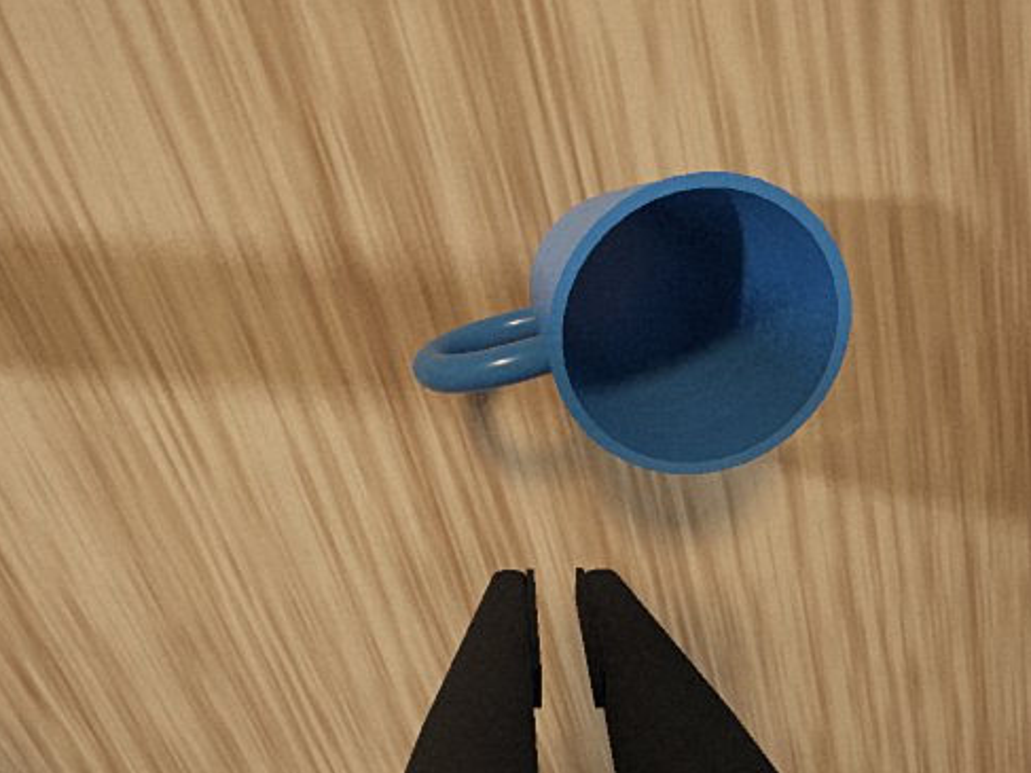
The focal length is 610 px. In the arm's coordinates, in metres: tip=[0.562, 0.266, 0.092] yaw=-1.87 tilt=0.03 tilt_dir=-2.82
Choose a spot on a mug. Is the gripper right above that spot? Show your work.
Mug: pixel (672, 322)
Going straight down, the gripper lands at: (532, 437)
Error right in the picture ≈ 0.049 m
Error up in the picture ≈ 0.043 m
Picture right, in the arm's axes = (cos(yaw), sin(yaw)) = (cos(-1.87), sin(-1.87)) = (-0.295, -0.956)
Picture up, in the arm's axes = (-sin(yaw), cos(yaw)) = (0.956, -0.295)
Move = error right · picture right + error up · picture up = 0.049 · (-0.295, -0.956) + 0.043 · (0.956, -0.295) = (0.027, -0.060) m
Goal = tip + move = (0.562, 0.266) + (0.027, -0.060) = (0.589, 0.206) m
Distance to move = √(0.027² + (-0.060)²) = 0.066 m
Lined up (within 0.02 m)? 0.066 ≥ 0.02, so no
